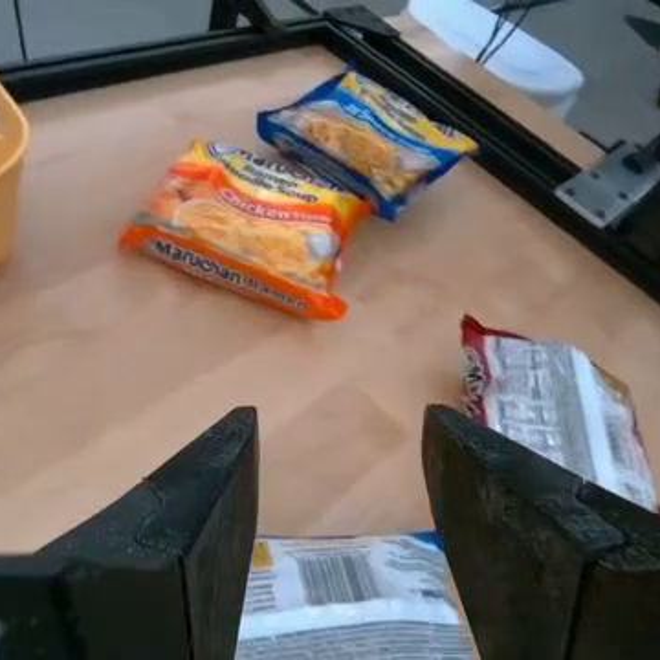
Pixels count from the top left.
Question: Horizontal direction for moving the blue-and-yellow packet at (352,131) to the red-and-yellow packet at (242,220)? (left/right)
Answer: left

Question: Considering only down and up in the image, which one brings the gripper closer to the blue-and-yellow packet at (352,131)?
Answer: up

